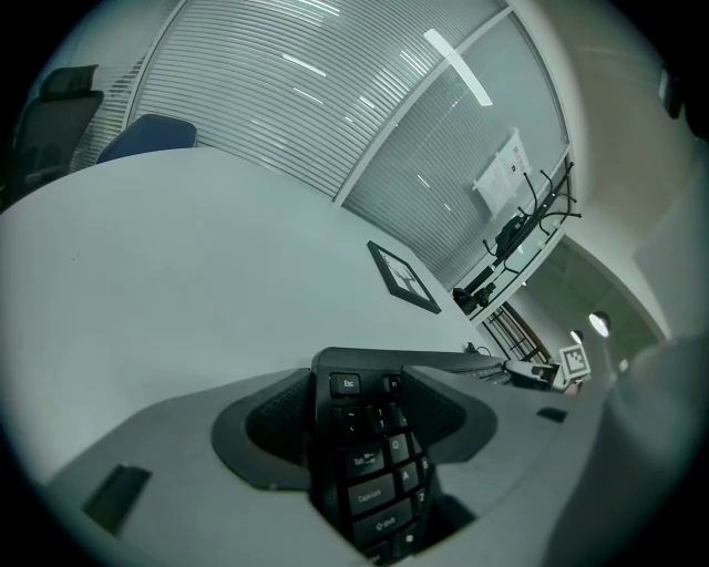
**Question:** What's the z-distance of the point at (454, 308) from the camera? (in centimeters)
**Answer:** 49.3 centimeters

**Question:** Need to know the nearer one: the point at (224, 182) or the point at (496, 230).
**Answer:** The point at (224, 182)

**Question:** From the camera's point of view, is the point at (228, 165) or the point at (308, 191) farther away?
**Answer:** The point at (308, 191)

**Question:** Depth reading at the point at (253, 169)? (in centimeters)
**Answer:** 39.8 centimeters

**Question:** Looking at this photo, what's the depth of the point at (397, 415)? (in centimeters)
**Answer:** 9.3 centimeters

